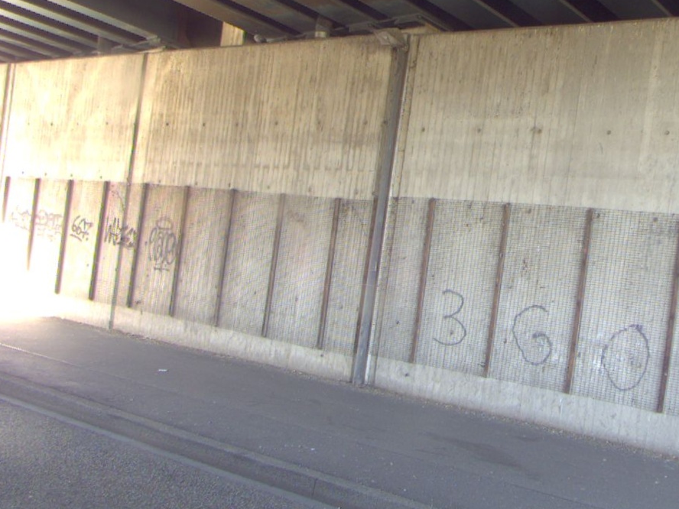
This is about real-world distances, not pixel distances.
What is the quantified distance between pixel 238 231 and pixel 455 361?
4237mm

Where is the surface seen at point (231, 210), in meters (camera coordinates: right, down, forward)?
(-1.58, -0.62, 11.81)

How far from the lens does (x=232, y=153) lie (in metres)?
12.0

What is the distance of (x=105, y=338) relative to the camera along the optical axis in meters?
12.5

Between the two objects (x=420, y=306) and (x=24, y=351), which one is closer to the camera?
(x=420, y=306)

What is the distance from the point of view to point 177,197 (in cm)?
1275

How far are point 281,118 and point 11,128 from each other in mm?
7273

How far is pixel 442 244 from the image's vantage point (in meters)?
9.36

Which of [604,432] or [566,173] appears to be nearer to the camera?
[604,432]

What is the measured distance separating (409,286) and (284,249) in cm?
226

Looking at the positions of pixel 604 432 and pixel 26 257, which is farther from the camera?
pixel 26 257

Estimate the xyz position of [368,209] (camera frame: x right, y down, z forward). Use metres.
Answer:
(0.41, -0.58, 10.16)

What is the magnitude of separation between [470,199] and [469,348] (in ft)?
5.72

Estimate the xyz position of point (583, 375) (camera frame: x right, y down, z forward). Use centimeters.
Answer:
(268, 128, 797)

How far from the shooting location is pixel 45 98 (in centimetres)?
1550

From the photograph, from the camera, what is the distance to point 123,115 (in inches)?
547

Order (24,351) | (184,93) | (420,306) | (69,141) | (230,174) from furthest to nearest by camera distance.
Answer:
(69,141) > (184,93) > (230,174) > (24,351) > (420,306)

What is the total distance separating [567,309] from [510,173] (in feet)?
5.76

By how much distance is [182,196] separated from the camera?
12.7 metres

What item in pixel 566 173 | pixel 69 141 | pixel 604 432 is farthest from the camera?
pixel 69 141

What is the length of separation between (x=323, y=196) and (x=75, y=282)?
5.80 metres

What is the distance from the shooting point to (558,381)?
8153 mm

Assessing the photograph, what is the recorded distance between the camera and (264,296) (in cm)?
1126
